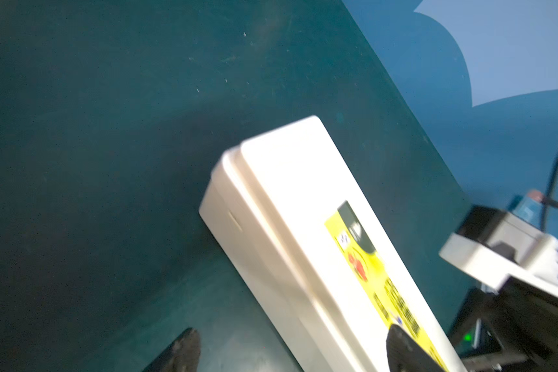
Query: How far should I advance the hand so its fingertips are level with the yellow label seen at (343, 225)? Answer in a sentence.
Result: Ignoring sideways offset, the yellow label seen at (343, 225) is ahead of the fingertips along the approach axis by 0.053m.
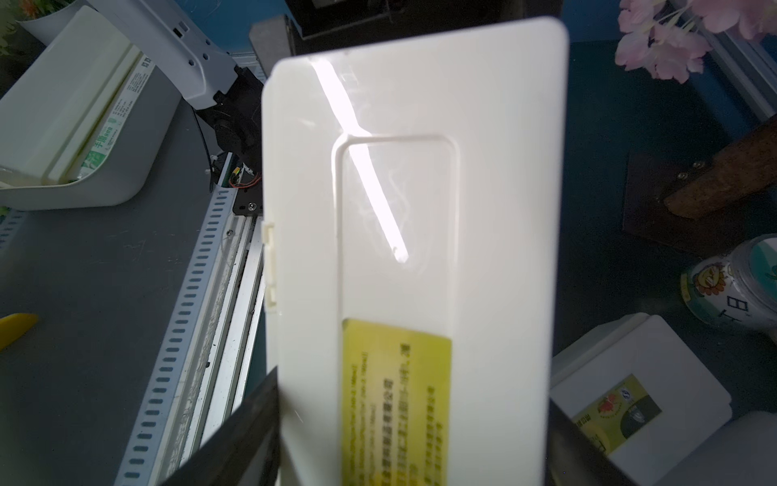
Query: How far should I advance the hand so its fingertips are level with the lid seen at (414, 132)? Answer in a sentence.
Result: Ignoring sideways offset, the lid seen at (414, 132) is ahead of the fingertips along the approach axis by 0.006m.
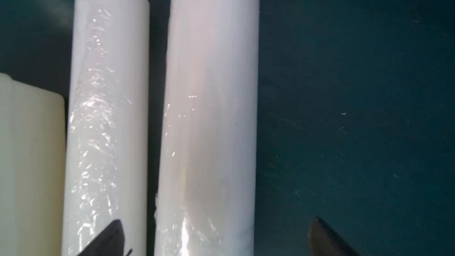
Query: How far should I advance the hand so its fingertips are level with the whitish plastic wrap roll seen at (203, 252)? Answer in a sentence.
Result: Ignoring sideways offset, the whitish plastic wrap roll seen at (203, 252) is ahead of the fingertips along the approach axis by 0.016m.
